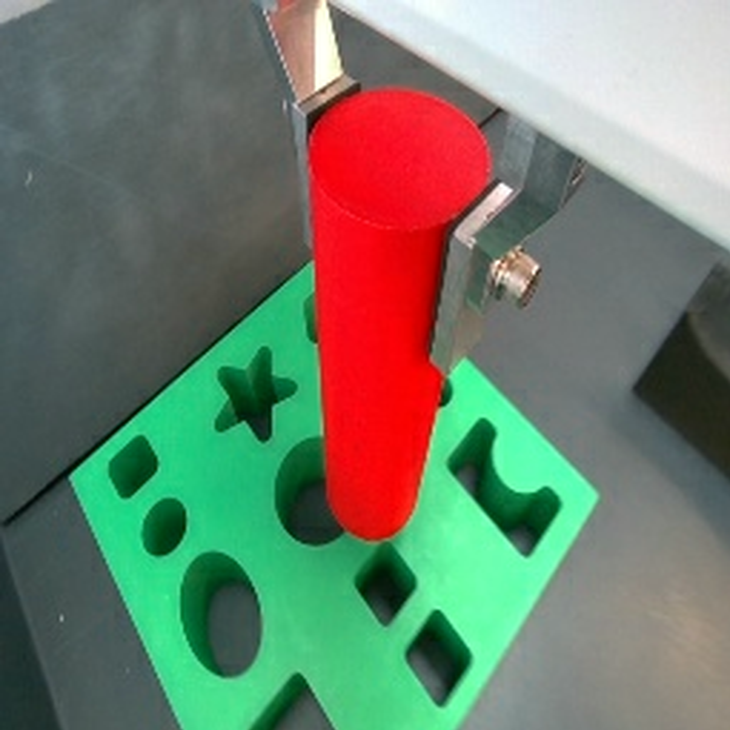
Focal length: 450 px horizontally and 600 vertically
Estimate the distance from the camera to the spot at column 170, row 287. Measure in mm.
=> 348
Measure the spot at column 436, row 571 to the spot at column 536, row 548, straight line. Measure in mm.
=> 59
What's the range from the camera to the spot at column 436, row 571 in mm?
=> 246
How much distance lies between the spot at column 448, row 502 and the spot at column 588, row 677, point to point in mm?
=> 116
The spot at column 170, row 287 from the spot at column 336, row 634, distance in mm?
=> 235
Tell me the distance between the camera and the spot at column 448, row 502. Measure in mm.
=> 263
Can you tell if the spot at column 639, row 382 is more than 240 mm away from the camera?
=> Yes.
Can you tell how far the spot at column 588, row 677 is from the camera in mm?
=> 267
